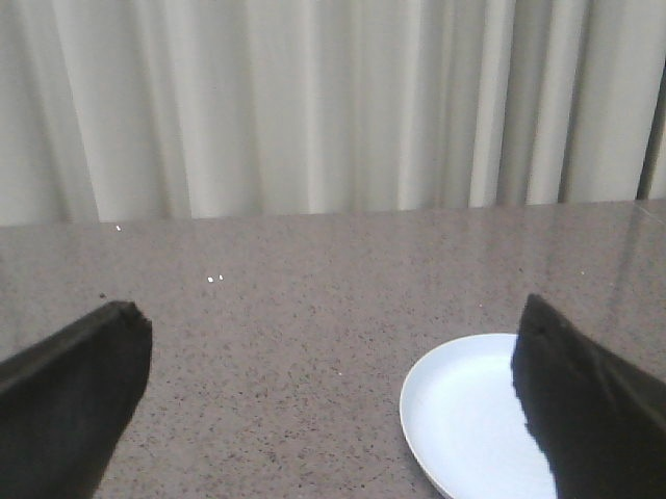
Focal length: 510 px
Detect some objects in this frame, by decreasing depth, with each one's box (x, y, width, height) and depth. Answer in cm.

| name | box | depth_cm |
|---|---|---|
| white curtain | [0, 0, 666, 225] | 68.8 |
| white plate | [400, 334, 156, 165] | 38.4 |

